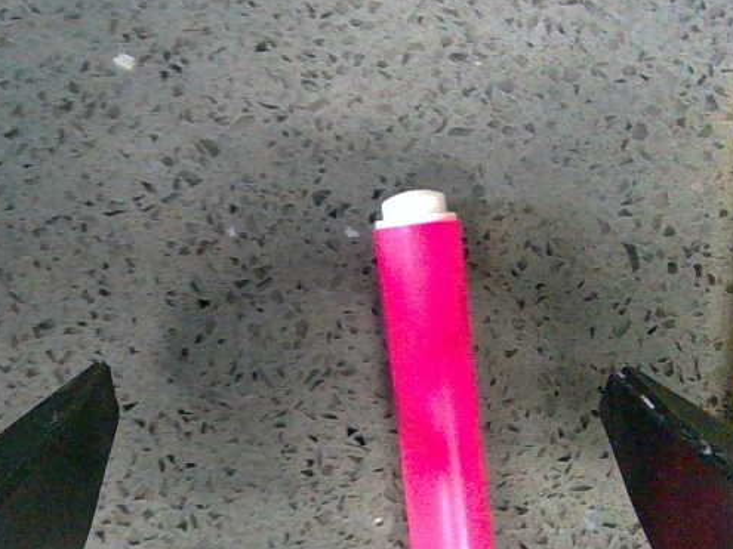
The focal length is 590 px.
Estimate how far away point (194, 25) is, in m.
0.11
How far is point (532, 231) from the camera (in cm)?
11.1
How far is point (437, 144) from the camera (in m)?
0.11
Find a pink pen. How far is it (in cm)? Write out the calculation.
Pixel: (421, 259)
Edge pixels: (396, 400), (475, 392)
Apparent size = sqrt((475 - 396)^2 + (400 - 392)^2) = 79 px
Actual size ≈ 1.3 cm
Depth = focal length * actual size / apparent size = 590 * 1.3 / 79 = 9.7 cm
